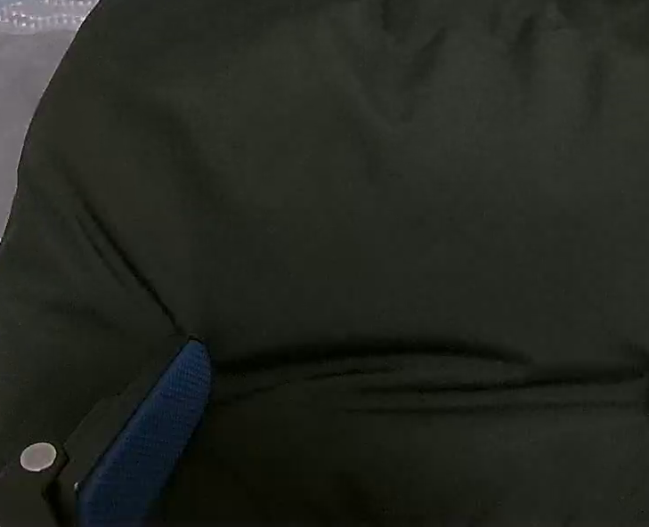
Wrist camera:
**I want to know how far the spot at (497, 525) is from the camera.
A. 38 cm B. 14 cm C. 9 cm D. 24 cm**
C

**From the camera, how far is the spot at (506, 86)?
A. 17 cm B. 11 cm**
B

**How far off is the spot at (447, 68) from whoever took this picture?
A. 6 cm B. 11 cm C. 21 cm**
B

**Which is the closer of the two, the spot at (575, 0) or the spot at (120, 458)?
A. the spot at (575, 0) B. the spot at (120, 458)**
B

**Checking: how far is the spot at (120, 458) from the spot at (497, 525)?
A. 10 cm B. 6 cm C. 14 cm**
B

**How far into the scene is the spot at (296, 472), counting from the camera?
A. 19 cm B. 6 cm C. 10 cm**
C

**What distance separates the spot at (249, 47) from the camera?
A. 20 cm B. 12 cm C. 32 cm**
B

